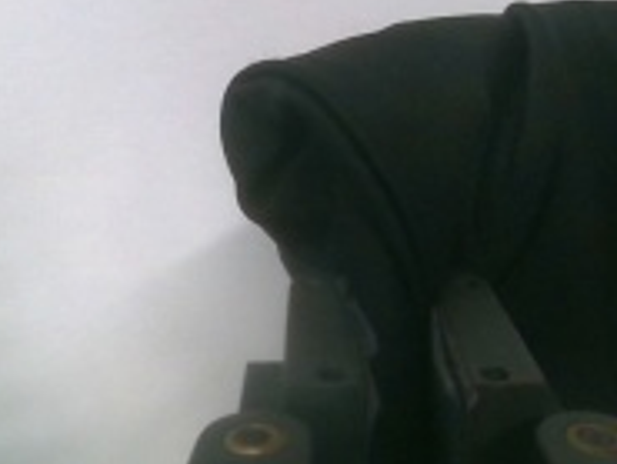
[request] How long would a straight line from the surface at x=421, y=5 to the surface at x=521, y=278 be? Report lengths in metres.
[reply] 0.077
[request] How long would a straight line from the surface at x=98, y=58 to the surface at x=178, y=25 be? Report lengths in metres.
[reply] 0.022
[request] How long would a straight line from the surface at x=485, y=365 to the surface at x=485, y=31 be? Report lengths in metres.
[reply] 0.117
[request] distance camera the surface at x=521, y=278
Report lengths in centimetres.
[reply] 16.7
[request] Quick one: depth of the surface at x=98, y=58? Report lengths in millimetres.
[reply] 188
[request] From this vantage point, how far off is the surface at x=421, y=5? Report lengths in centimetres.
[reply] 19.3
